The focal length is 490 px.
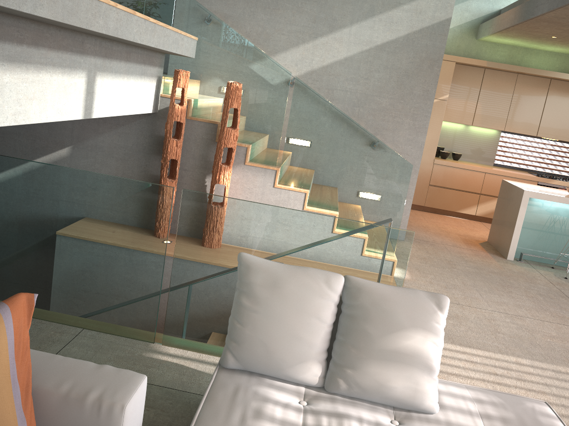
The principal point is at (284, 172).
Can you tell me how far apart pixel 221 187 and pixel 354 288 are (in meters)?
2.91

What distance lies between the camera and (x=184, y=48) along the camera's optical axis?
4375mm

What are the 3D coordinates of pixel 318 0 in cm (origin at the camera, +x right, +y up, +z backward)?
(40, 205, -589)

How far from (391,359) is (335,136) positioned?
2966mm

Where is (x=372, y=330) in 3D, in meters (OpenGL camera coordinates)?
(0.37, -0.67, -2.08)

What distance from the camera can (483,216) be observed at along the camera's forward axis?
8.10m

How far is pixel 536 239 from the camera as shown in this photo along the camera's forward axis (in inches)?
245

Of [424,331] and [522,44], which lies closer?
[424,331]

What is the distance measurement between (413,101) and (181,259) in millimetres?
4000

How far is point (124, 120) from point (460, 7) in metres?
6.07

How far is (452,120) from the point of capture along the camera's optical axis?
8138 mm

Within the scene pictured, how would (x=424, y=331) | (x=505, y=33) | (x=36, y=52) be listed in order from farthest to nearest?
(x=505, y=33) → (x=36, y=52) → (x=424, y=331)

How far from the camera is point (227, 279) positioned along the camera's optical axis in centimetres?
286

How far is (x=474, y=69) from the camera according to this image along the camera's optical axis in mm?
7979

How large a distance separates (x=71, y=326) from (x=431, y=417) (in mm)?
2147

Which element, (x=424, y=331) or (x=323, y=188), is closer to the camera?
(x=424, y=331)

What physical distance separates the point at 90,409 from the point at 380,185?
3.66m

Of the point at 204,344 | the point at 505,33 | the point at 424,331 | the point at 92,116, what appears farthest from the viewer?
the point at 505,33

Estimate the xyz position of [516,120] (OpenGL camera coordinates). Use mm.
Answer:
(3798, 840, -8038)

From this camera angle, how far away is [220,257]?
2849mm

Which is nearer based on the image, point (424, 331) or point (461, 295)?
point (424, 331)

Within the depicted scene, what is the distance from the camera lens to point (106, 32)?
9.49ft

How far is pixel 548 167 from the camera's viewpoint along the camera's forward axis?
8620 mm
